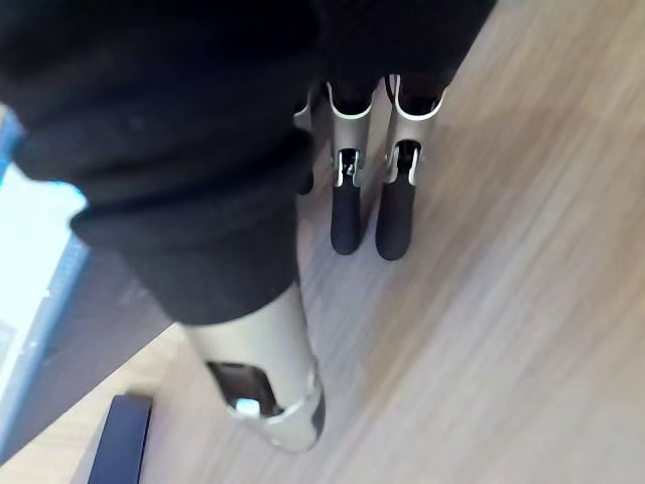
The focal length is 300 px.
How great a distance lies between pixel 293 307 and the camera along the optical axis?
0.076 metres

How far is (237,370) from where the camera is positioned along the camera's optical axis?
0.074 metres

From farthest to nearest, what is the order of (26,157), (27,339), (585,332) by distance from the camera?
1. (27,339)
2. (585,332)
3. (26,157)

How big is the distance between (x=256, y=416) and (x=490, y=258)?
8.2 cm

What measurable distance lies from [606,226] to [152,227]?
10.2 centimetres

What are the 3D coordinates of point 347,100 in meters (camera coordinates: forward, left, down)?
(0.127, -0.014, -0.064)

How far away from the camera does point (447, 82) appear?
0.114 metres

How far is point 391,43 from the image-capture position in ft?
0.233

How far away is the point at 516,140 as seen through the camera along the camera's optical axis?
9.8cm

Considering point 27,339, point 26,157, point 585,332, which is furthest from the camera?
point 27,339

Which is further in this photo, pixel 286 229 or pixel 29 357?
pixel 29 357

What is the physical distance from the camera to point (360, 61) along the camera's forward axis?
7.3cm

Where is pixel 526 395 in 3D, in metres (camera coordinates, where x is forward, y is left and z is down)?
(0.076, -0.053, 0.035)

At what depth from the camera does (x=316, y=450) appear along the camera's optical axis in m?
0.127

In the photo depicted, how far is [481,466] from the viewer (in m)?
0.079

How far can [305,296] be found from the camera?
0.544 feet

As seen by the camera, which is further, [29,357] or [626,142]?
[29,357]

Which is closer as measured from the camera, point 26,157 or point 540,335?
point 26,157

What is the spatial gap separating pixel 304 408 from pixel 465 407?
0.149ft

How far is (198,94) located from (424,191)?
95mm

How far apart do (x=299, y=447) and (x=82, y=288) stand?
0.086 metres

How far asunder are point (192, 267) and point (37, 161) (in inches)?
1.21

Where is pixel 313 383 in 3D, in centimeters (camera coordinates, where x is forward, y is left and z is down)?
(8.8, 0.0, 3.7)
